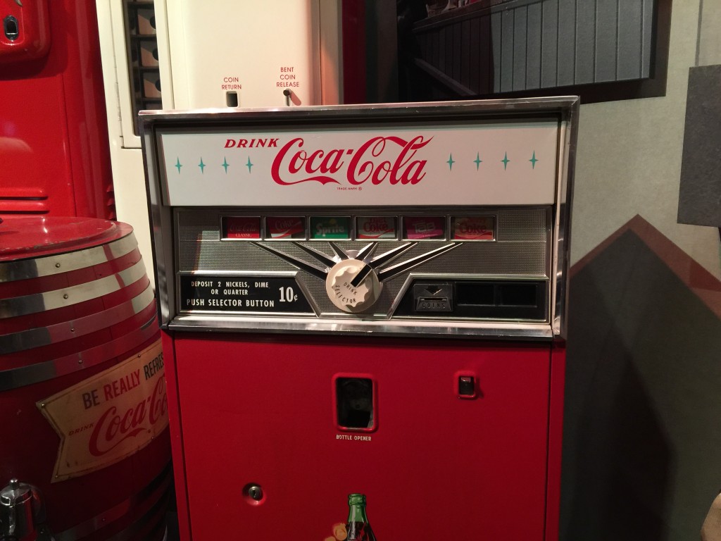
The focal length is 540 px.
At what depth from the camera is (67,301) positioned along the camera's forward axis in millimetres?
879

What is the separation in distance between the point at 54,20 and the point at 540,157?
3.67ft

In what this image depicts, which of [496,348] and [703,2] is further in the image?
[703,2]

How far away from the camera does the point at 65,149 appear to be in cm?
126

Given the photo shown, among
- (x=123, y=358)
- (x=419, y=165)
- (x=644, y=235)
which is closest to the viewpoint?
(x=419, y=165)

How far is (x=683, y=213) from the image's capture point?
853 mm

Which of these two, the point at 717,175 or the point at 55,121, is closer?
the point at 717,175

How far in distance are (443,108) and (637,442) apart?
970 millimetres

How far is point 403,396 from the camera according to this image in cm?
84

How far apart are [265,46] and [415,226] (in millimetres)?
412

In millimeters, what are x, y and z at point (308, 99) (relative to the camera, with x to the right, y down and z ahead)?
(-89, -293, 920)

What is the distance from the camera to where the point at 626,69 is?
3.66 feet

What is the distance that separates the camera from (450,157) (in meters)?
0.77

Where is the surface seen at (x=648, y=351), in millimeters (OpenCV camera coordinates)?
(652, 184, 1213)

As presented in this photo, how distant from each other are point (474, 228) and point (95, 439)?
2.38 feet

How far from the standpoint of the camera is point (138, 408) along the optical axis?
3.25ft

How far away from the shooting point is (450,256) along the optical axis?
82 cm

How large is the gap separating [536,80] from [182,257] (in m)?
0.89

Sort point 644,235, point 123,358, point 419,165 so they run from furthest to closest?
point 644,235, point 123,358, point 419,165

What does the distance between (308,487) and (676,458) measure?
0.84 metres

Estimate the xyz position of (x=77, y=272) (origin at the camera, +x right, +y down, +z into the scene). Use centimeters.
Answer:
(-47, 0, 89)

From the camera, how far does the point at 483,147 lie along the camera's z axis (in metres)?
0.76

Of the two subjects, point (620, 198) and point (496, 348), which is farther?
point (620, 198)
